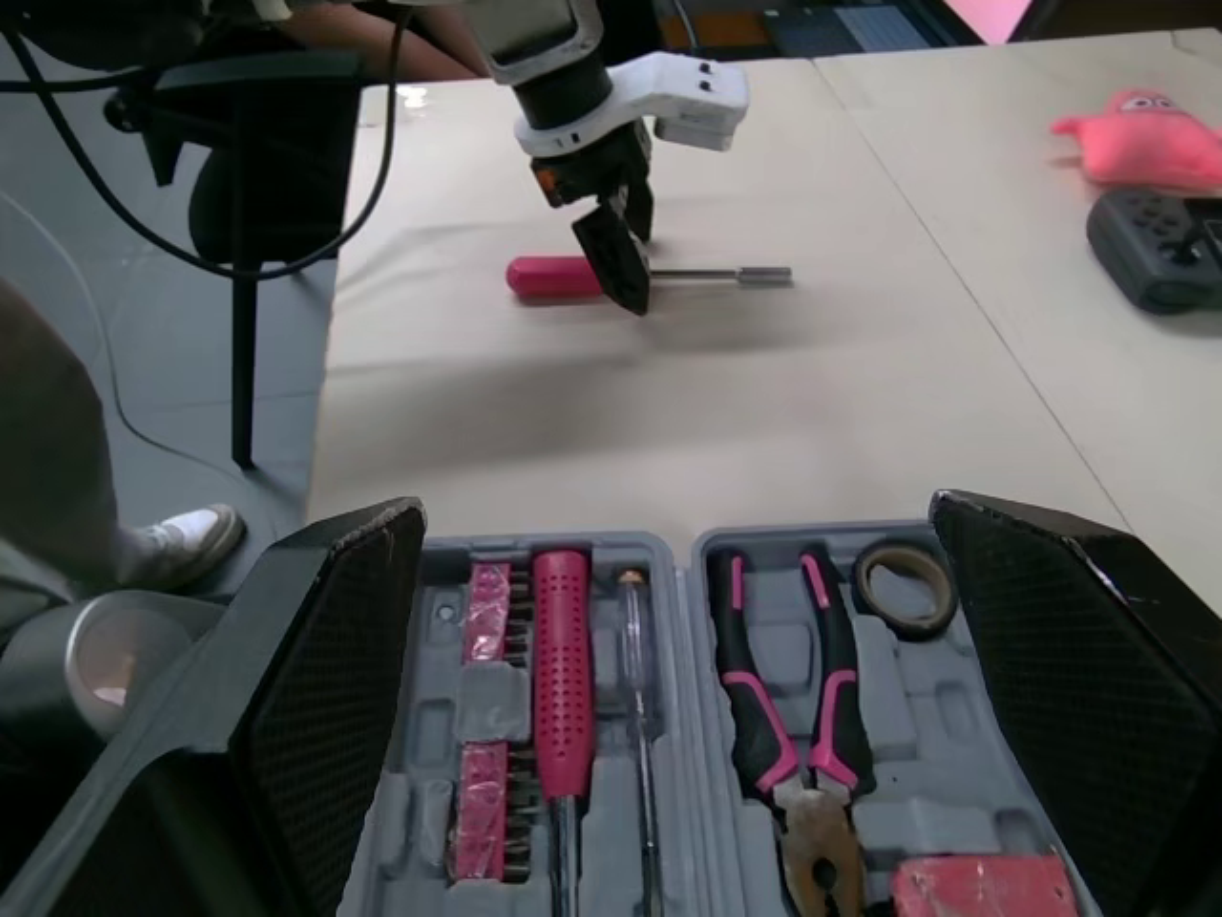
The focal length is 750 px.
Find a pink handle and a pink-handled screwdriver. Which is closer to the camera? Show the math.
Pink handle: at (562, 572), depth ≈ 31.8 cm
Pink-handled screwdriver: at (541, 276), depth ≈ 44.4 cm
Comparison: 31.8 < 44.4
Closer: pink handle
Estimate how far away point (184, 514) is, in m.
1.147
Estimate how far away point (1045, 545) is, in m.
0.077
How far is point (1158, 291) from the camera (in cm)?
44.2
